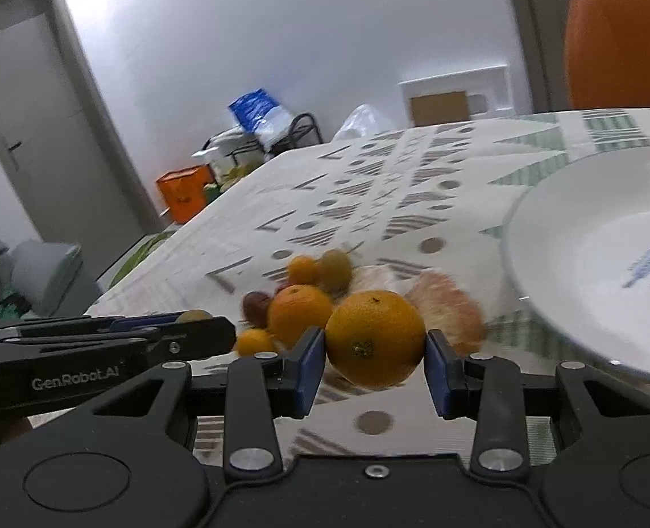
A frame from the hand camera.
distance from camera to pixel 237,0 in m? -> 1.71 m.
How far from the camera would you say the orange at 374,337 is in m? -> 0.13 m.
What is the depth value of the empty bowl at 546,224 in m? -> 0.23 m.
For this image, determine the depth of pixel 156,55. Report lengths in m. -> 2.11 m.
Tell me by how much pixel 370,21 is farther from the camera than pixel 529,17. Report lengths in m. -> 0.31 m.
